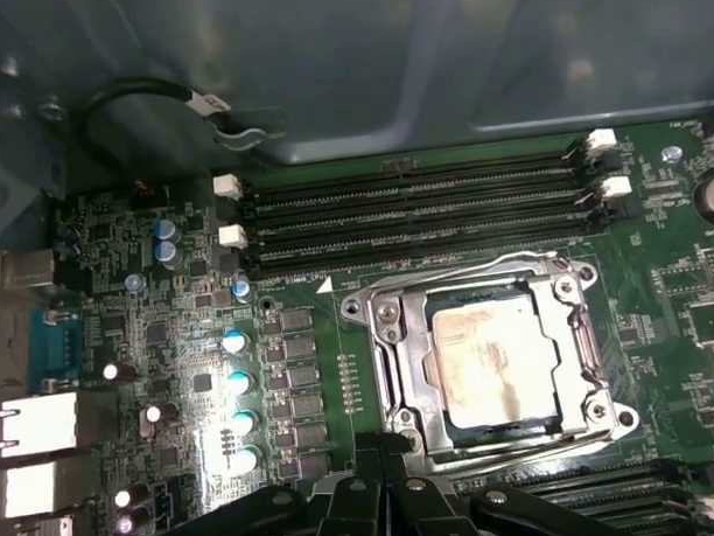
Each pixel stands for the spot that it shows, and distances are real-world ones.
the spot at (300, 194) distance from the spot at (100, 76): 7.9 cm.
the spot at (582, 194) range from camera: 18.6 cm.
d(the spot at (671, 296), the spot at (582, 194)): 5.4 cm.
front-most of the spot at (100, 76), the spot at (300, 194): The spot at (100, 76).
